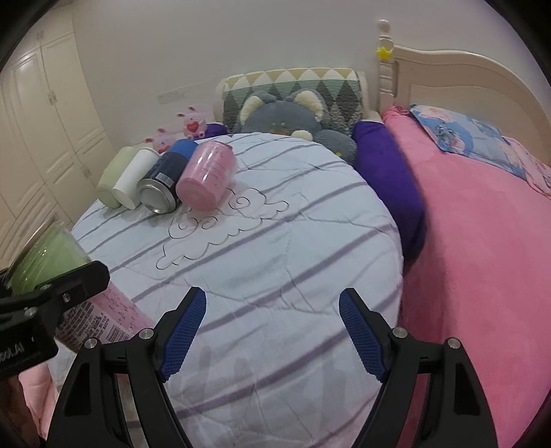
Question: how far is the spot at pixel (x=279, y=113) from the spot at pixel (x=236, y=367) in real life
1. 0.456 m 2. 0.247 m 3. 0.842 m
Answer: 3

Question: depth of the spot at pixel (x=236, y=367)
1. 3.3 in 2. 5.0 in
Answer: 2

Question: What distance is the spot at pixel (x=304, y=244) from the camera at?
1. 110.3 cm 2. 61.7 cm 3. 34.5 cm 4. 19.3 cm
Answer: 4

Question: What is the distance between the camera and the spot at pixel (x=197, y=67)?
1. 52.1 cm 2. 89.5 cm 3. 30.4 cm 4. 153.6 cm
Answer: 2

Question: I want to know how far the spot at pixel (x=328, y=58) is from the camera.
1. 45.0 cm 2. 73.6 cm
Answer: 2

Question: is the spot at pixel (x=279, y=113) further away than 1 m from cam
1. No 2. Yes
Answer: 1

